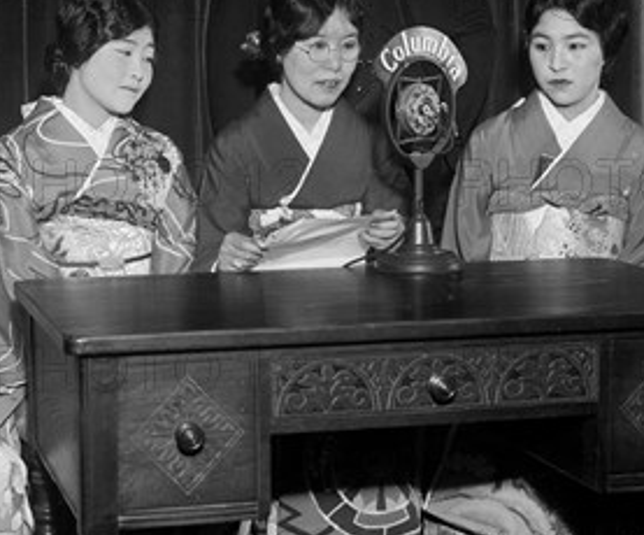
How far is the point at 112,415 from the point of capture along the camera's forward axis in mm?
2667

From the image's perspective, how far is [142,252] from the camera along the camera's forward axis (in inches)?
143

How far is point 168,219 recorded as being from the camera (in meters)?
3.68

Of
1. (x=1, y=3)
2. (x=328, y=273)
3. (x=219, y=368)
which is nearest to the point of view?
(x=219, y=368)

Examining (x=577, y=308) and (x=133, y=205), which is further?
(x=133, y=205)

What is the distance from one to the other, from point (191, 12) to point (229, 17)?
0.59ft

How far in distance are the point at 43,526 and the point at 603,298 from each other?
1254 millimetres

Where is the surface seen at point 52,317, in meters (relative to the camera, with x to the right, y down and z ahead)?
(-0.48, 0.09, 2.79)

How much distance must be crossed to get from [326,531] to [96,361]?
1.06m

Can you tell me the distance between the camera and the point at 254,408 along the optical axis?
9.03 ft

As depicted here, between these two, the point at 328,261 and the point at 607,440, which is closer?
the point at 607,440

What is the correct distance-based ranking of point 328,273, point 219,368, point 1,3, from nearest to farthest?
point 219,368 → point 328,273 → point 1,3

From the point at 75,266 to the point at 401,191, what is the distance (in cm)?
81

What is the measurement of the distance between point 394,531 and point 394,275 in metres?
0.63

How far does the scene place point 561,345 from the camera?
2.91 m

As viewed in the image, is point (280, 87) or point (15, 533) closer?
point (15, 533)

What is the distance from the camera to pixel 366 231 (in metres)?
3.62

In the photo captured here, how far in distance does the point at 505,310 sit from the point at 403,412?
266mm

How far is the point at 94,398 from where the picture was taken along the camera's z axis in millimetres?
2654

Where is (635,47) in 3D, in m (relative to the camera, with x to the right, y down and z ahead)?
(0.90, -0.63, 4.59)

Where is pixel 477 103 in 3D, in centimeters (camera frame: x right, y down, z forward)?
(41, -44, 422)

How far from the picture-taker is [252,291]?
122 inches

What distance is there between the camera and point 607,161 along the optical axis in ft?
12.3
